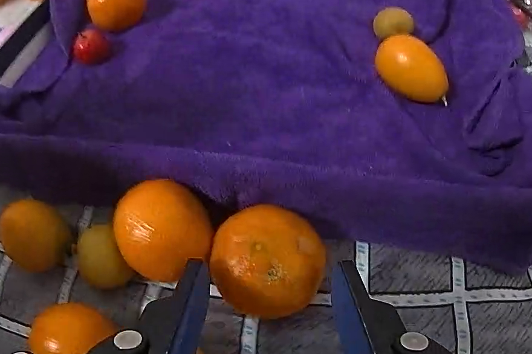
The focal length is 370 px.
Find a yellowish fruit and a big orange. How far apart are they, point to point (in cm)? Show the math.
Yellowish fruit: pixel (102, 255), depth ≈ 13.2 cm
Big orange: pixel (267, 261), depth ≈ 12.1 cm
Offset across the image ≈ 6.4 cm
Depth offset = 13.2 - 12.1 = 1.1 cm
Distance = √(offset across the image² + depth offset²) = √(6.4² + 1.1²) = 6.5 cm
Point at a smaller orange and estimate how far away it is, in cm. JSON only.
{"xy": [31, 235], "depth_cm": 13.3}
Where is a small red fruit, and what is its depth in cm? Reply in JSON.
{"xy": [90, 45], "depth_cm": 21.0}
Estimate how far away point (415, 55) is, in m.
0.175
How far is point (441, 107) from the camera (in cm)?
18.5
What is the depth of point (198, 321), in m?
0.098
